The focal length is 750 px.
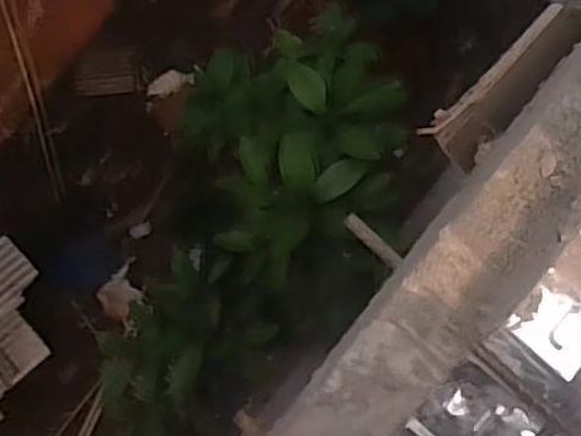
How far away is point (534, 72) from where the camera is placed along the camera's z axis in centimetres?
78.8

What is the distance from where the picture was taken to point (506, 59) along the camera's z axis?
798 mm

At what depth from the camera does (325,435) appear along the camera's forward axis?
0.530m

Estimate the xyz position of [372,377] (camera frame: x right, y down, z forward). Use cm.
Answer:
(6.1, 10.8, 52.6)

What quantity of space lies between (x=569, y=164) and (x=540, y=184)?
0.078 ft

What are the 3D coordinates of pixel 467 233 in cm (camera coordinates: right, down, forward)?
(12.7, 1.1, 51.4)

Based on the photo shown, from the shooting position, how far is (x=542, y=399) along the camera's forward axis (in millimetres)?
440

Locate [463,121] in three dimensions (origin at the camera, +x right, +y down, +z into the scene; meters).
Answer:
(0.199, -0.108, 0.817)

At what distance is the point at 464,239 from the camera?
1.686ft

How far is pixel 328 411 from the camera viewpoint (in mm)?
530

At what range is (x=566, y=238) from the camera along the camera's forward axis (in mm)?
456

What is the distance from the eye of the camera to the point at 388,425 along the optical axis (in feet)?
1.715

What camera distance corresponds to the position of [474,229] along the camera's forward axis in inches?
20.19
